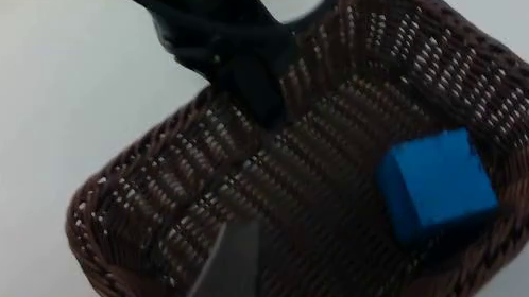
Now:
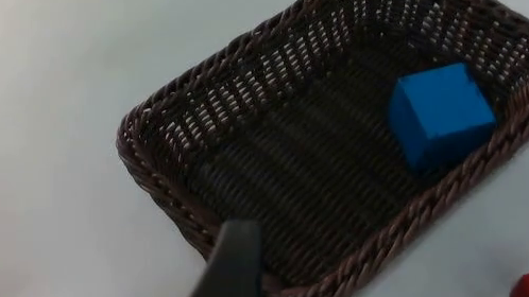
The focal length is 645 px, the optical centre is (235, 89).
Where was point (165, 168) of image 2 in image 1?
[123, 248]
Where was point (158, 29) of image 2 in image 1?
[118, 48]
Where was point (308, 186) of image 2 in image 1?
[285, 258]
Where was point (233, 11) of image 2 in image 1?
hidden
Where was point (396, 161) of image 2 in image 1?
[383, 228]
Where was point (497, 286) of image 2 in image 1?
out of view
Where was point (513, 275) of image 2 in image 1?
out of view
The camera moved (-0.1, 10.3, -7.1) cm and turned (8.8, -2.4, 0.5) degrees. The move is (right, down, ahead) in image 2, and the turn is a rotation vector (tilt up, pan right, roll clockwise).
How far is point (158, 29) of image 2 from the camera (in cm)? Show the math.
Match in image 1: (118, 48)
Lens distortion: small
Corrected for the turn = (118, 48) rotated by (-8.8, 2.4, -0.5) degrees = (146, 148)
Shift in y = 148 − 29 = 119 px
Pixels from centre = 148 − 89 = 59 px
Depth = (focal length × move down − pixels from centre × move ahead) / shift = (645 × 10.3 − 59 × (-7.1)) / 119 = (6643.5 − (-418.9)) / 119 = 7062.4 / 119 = 59.3 cm
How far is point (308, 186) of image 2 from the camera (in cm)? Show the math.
Match in image 1: (285, 258)
Lens distortion: small
Corrected for the turn = (285, 258) rotated by (-8.8, 2.4, -0.5) degrees = (318, 370)
Shift in y = 370 − 186 = 184 px
Pixels from centre = 370 − 89 = 281 px
Depth = (focal length × move down − pixels from centre × move ahead) / shift = (645 × 10.3 − 281 × (-7.1)) / 184 = (6643.5 − (-1995.1)) / 184 = 8638.6 / 184 = 46.9 cm
